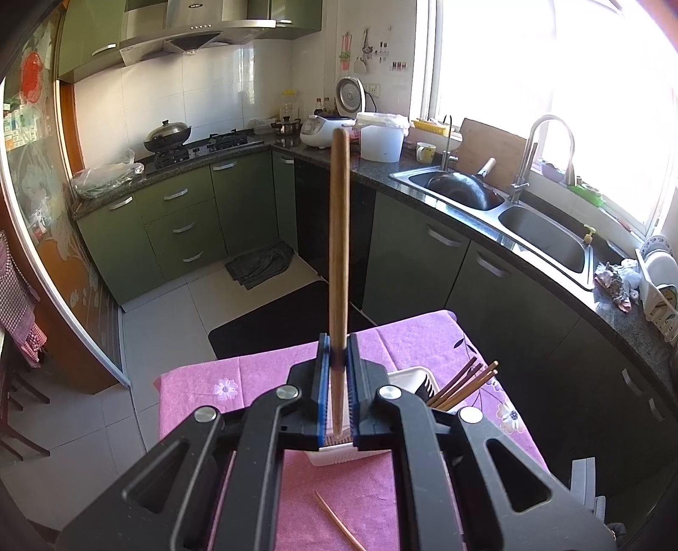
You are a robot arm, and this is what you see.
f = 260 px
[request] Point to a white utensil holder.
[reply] (409, 375)
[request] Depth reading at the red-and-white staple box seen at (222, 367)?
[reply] red-and-white staple box not visible
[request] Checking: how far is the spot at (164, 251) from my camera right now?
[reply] 135.2 cm
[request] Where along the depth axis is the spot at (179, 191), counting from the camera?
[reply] 122.2 cm
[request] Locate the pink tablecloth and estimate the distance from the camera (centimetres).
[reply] (254, 382), 39.5 cm
